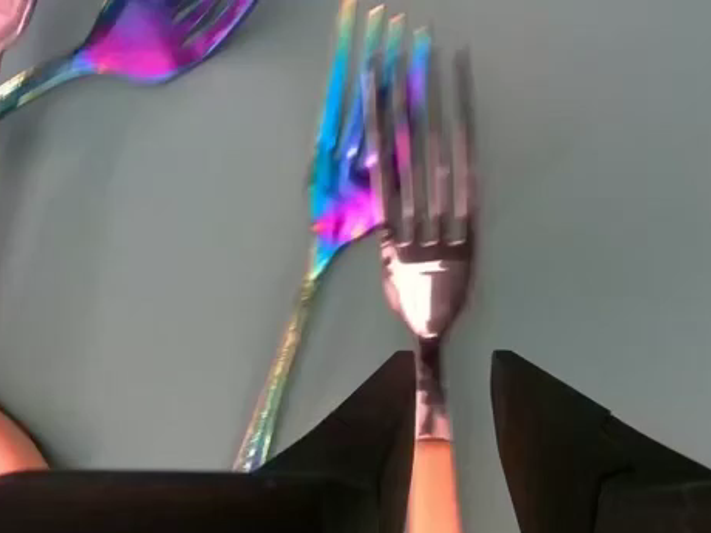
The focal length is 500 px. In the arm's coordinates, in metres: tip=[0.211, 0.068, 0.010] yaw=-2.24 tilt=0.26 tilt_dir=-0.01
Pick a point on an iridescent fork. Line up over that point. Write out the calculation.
Iridescent fork: at (155, 37)
Going straight down, the gripper lands at: (458, 339)
Offset right in the picture ≈ -0.080 m
Offset up in the picture ≈ 0.080 m
Picture right, in the arm's axes = (cos(yaw), sin(yaw)) = (cos(-2.24), sin(-2.24)) = (-0.620, -0.784)
Picture up, in the arm's axes = (-sin(yaw), cos(yaw)) = (0.784, -0.620)
Move = offset right × picture right + offset up × picture up = -0.080 × (-0.620, -0.784) + 0.080 × (0.784, -0.620) = (0.112, 0.013) m
Goal = tip + move = (0.211, 0.068) + (0.112, 0.013) = (0.323, 0.081) m
Length of the move = √(0.112² + 0.013²) = 0.113 m
Lined up already (within 0.02 m)? 0.113 ≥ 0.02, so no
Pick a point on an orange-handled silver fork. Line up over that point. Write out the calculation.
Orange-handled silver fork: at (425, 238)
Going straight down, the gripper lands at: (458, 339)
Offset right in the picture ≈ -0.009 m
Offset up in the picture ≈ 0.027 m
Picture right, in the arm's axes = (cos(yaw), sin(yaw)) = (cos(-2.24), sin(-2.24)) = (-0.620, -0.784)
Picture up, in the arm's axes = (-sin(yaw), cos(yaw)) = (0.784, -0.620)
Move = offset right × picture right + offset up × picture up = -0.009 × (-0.620, -0.784) + 0.027 × (0.784, -0.620) = (0.027, -0.010) m
Goal = tip + move = (0.211, 0.068) + (0.027, -0.010) = (0.238, 0.058) m
Length of the move = √(0.027² + (-0.010)²) = 0.029 m
Lined up already (within 0.02 m)? 0.029 ≥ 0.02, so no
